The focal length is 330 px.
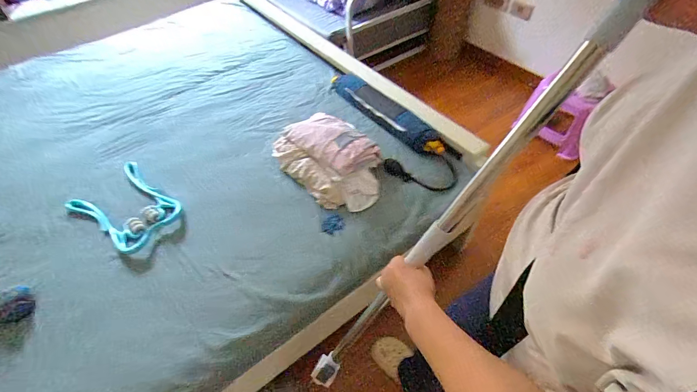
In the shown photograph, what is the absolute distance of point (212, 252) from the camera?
33.02 inches

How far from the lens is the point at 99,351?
0.699 metres

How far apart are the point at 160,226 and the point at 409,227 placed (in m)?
0.670

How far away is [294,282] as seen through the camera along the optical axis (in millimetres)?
782

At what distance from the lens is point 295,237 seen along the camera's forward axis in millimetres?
852

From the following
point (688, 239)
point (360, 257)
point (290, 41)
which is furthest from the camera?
point (290, 41)

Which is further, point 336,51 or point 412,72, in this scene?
point 412,72

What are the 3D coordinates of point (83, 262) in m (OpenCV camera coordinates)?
(-0.685, 0.172, 0.845)

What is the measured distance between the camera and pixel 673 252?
0.143m

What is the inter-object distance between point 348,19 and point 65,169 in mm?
1427

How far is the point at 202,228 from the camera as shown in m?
0.885

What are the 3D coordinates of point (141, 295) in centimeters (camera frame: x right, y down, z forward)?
(-49.6, 23.9, 78.2)

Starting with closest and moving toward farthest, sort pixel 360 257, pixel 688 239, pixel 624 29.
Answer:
pixel 688 239
pixel 624 29
pixel 360 257

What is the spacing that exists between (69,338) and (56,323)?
58 millimetres

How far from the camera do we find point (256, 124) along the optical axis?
3.778 ft

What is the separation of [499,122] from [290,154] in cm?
65.2

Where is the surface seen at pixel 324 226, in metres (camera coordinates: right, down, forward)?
(-0.063, 0.082, 0.873)

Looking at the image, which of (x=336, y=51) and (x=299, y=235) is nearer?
(x=299, y=235)

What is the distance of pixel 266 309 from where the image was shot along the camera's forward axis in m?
0.752

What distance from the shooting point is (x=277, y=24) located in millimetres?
1459

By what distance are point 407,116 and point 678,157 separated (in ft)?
3.097

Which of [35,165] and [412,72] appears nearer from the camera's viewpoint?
[35,165]

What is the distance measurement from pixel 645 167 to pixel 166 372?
32.58 inches
